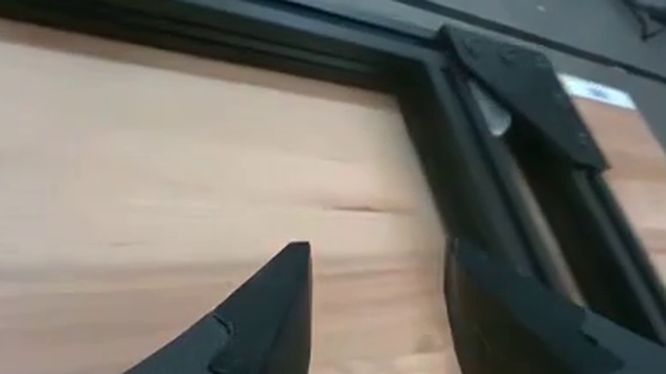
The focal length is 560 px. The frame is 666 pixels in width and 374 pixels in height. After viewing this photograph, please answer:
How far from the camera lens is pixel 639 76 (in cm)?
288.3

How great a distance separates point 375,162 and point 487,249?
4.5 cm

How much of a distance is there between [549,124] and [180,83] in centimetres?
13.7

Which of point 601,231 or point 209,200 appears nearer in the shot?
point 209,200

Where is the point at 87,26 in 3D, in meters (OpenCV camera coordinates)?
(-0.068, -0.044, 0.151)

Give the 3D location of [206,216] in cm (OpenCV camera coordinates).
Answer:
(-3.2, 0.7, 14.2)

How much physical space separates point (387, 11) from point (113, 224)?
196.0 cm

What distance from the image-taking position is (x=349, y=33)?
0.615 feet

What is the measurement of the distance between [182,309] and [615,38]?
134.52 inches

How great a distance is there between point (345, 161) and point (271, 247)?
0.045m

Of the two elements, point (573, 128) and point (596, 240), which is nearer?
point (596, 240)

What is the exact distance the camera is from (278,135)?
17.0cm

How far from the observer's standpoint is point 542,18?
2.671 meters

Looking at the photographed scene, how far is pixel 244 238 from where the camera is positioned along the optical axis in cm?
14.4

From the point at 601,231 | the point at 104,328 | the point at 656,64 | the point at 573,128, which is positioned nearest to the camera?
the point at 104,328

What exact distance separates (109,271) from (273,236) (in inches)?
1.69

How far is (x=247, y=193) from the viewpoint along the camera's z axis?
153 millimetres

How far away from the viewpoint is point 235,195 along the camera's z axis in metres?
0.150

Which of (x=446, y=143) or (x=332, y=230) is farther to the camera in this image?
(x=446, y=143)

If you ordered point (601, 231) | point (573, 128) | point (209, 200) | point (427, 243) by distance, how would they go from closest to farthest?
point (209, 200) → point (427, 243) → point (601, 231) → point (573, 128)

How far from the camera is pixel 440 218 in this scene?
0.186 m

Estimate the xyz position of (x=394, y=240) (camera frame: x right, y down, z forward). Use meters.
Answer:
(0.018, 0.016, 0.170)

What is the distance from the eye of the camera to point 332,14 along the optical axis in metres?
0.192
